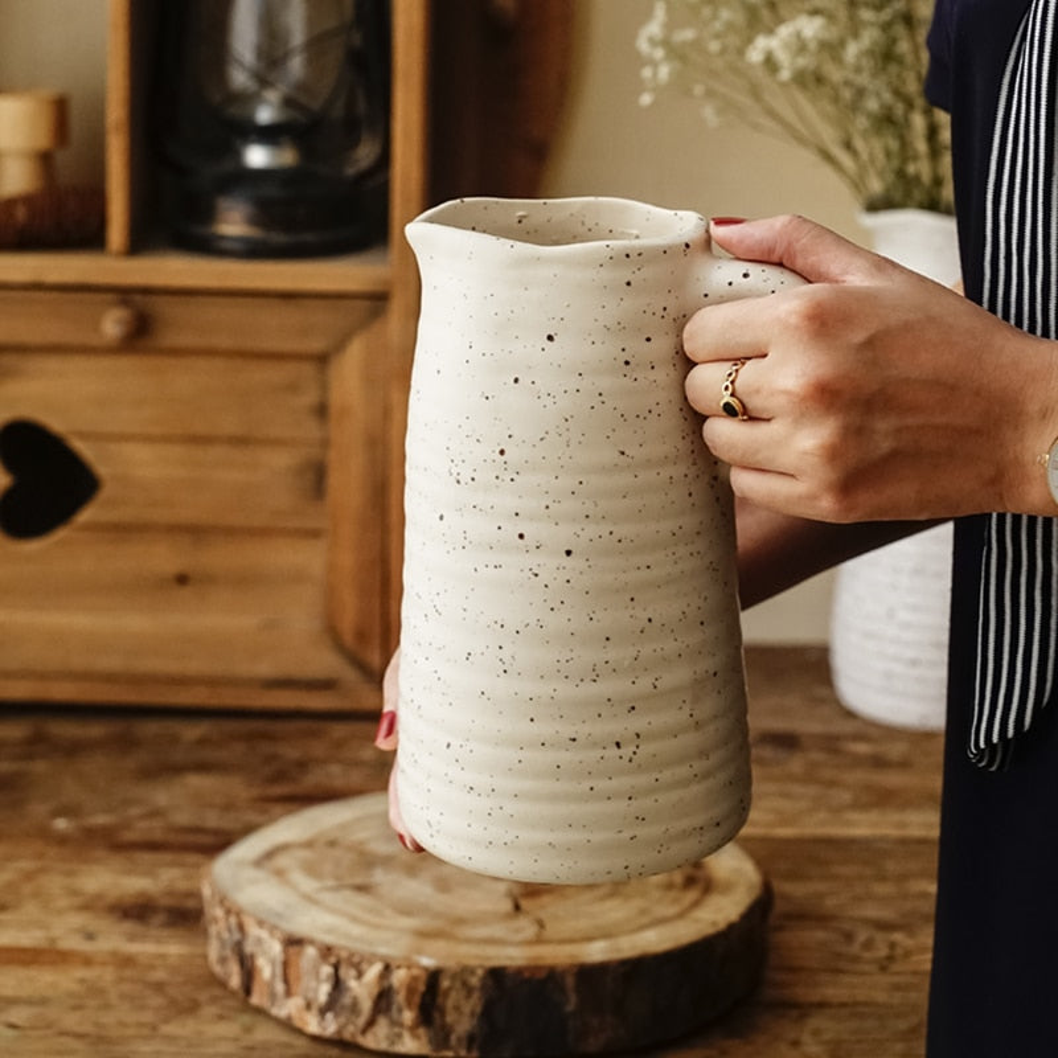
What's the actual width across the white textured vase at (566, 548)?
10.7cm.
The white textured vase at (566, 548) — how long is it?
22.5cm.
